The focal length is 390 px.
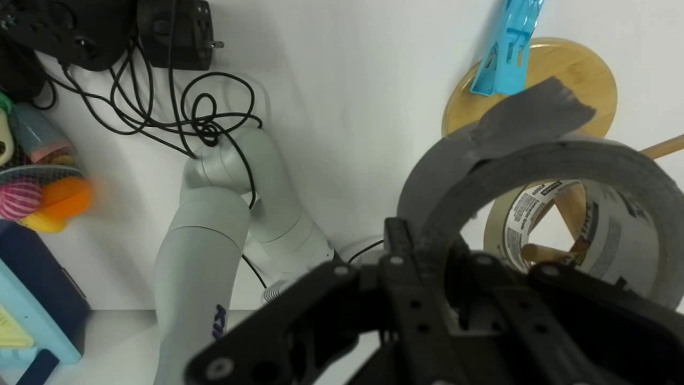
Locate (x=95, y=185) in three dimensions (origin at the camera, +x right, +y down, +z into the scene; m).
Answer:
(-0.340, -0.011, 0.538)

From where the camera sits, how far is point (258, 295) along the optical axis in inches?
25.43

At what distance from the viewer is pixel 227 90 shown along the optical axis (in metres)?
0.432

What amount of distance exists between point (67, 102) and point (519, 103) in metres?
0.512

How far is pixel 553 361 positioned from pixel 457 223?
0.061m

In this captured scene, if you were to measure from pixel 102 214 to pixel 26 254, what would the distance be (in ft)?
0.430

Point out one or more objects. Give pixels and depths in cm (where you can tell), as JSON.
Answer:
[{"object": "gray masking tape", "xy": [577, 161], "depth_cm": 12.2}, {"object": "cream tape roll", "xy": [495, 232]}, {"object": "blue clip", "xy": [505, 63], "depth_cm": 32.8}, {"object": "wooden stand", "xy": [579, 63], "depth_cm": 36.2}]

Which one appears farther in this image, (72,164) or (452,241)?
(72,164)

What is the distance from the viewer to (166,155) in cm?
49.5

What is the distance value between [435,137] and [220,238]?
0.254 meters

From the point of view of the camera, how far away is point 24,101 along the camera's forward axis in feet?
1.468

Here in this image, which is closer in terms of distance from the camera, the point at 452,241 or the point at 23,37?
the point at 452,241

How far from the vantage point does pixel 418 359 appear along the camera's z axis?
77 millimetres

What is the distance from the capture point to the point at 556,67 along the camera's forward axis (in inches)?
14.38

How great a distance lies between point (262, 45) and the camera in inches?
15.74

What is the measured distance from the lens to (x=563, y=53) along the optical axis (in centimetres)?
35.9

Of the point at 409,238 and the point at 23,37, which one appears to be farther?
the point at 23,37

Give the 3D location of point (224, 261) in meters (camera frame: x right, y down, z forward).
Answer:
(-0.103, 0.059, 0.339)
